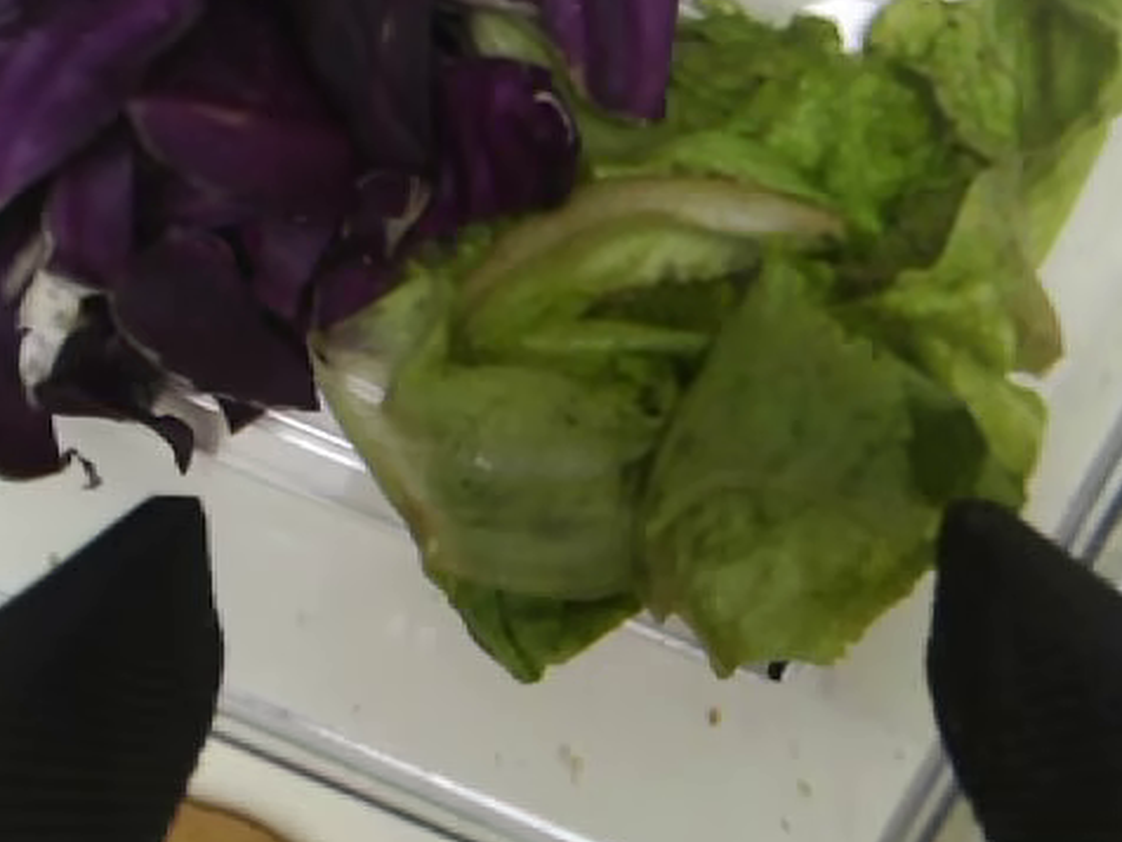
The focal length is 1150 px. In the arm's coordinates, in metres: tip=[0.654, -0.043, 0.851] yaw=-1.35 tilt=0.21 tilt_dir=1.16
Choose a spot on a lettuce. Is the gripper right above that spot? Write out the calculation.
Lettuce: pixel (760, 425)
Going straight down, the gripper lands at: (616, 456)
Offset right in the image ~ 0.018 m
Offset up in the image ~ 0.007 m
Image right, in the arm's axes = (cos(yaw), sin(yaw)) = (cos(-1.35), sin(-1.35)) = (0.219, -0.976)
Image up, in the arm's axes = (-sin(yaw), cos(yaw)) = (0.976, 0.219)
Move = offset right * image right + offset up * image up = 0.018 * (0.219, -0.976) + 0.007 * (0.976, 0.219) = (0.011, -0.016) m
Target = tip + move = (0.654, -0.043) + (0.011, -0.016) = (0.665, -0.059) m
Length of the move = sqrt(0.011**2 + (-0.016)**2) = 0.019 m
Lined up (within 0.02 m)? 0.019 < 0.02, so yes
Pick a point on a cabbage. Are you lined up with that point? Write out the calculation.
Cabbage: pixel (173, 95)
Going straight down, the gripper lands at: (616, 456)
Offset right in the image ~ -0.056 m
Offset up in the image ~ 0.045 m
Image right, in the arm's axes = (cos(yaw), sin(yaw)) = (cos(-1.35), sin(-1.35)) = (0.219, -0.976)
Image up, in the arm's axes = (-sin(yaw), cos(yaw)) = (0.976, 0.219)
Move = offset right * image right + offset up * image up = -0.056 * (0.219, -0.976) + 0.045 * (0.976, 0.219) = (0.032, 0.065) m
Target = tip + move = (0.654, -0.043) + (0.032, 0.065) = (0.686, 0.022) m
Length of the move = sqrt(0.032**2 + 0.065**2) = 0.072 m
Lined up (within 0.02 m)? 0.072 >= 0.02, so no
